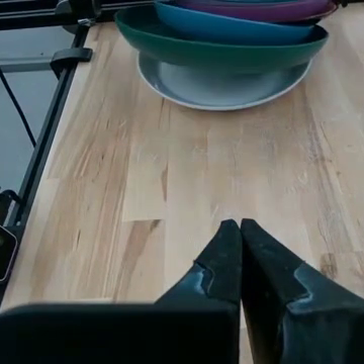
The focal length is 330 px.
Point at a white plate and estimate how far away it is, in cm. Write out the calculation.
Location: (221, 93)
Edge pixels: (143, 79), (293, 88)
Span in pixels = √((293 − 143)² + (88 − 79)²) = 150 px
Real span ≈ 17.6 cm
Depth = focal length × real span ÷ span in pixels = 330 × 17.6 ÷ 150 = 38.7 cm
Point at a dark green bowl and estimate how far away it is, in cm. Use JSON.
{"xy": [221, 50], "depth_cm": 32.7}
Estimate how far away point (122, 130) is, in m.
0.393
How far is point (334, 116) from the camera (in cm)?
38.7
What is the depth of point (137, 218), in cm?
32.2
